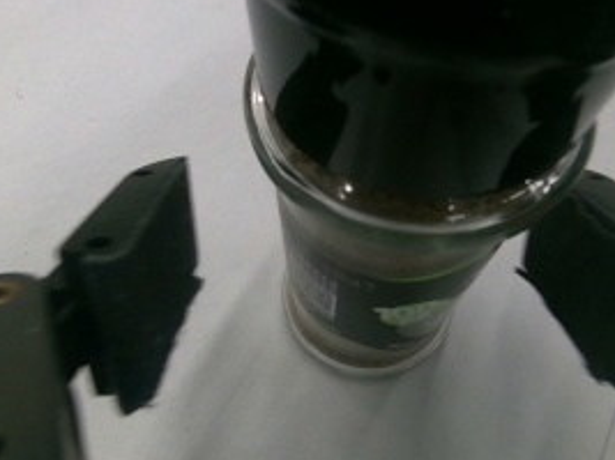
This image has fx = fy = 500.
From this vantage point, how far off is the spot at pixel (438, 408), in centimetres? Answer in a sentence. The z-distance from the camera to the spot at pixel (438, 408) is 11.6 centimetres.
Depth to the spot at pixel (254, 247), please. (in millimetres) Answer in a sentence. The estimated depth of the spot at pixel (254, 247) from the camera is 138 millimetres.
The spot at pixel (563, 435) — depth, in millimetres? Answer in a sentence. The spot at pixel (563, 435) lies at roughly 112 millimetres from the camera.
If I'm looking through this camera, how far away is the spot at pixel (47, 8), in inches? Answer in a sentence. The spot at pixel (47, 8) is at a depth of 7.3 inches.
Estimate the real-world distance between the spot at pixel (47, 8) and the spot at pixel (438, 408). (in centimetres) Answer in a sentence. Measured in 3D, the distance from the spot at pixel (47, 8) to the spot at pixel (438, 408) is 18.7 centimetres.
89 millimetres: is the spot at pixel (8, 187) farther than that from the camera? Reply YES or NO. YES.
